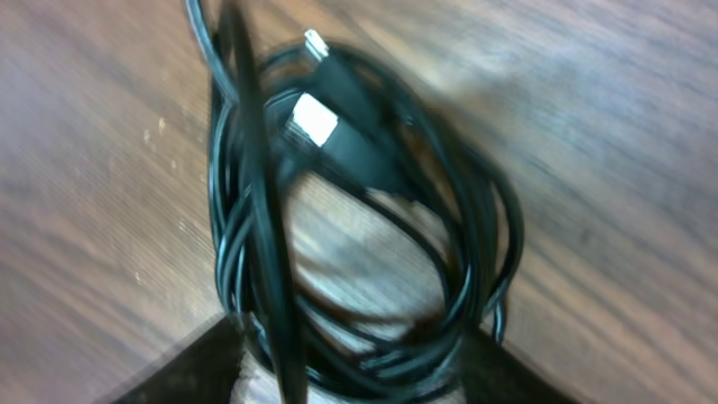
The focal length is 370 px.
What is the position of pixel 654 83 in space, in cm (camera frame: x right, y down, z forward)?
(9.4, -3.7, 11.4)

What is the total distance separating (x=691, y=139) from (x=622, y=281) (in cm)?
5.0

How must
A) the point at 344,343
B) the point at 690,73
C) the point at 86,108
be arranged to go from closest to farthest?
the point at 690,73
the point at 344,343
the point at 86,108

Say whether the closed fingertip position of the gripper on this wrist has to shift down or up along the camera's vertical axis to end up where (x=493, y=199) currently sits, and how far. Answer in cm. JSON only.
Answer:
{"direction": "up", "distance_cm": 3.5}

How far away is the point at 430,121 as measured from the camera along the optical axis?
13.1 centimetres

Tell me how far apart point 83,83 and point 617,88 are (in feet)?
0.757

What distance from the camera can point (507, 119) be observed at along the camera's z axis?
0.417ft

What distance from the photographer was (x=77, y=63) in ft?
0.588

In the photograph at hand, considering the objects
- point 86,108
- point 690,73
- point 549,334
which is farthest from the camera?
point 86,108

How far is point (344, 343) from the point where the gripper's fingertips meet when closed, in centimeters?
6.8

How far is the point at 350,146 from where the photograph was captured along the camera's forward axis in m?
0.119

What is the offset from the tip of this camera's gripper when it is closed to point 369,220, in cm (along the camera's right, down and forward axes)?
(0.6, -2.7, 5.2)

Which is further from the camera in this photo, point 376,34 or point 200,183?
point 200,183

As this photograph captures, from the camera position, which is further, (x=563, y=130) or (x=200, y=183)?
(x=200, y=183)

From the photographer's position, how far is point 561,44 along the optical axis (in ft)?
0.392

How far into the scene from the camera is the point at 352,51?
139 millimetres

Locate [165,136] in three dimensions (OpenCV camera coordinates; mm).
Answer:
(-89, -30, 170)

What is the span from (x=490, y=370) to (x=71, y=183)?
220 mm

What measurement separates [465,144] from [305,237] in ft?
0.245

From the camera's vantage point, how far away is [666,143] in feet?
0.377

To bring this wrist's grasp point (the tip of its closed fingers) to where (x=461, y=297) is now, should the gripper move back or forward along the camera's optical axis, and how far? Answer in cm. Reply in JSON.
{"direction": "forward", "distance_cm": 3.9}

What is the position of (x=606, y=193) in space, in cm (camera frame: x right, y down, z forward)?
(8.4, -0.2, 12.1)

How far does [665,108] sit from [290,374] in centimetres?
16.4

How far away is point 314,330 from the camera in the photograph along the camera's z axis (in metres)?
0.158

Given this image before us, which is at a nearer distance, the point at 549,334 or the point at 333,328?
the point at 549,334

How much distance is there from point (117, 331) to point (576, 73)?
0.246 meters

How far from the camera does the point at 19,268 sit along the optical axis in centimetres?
21.4
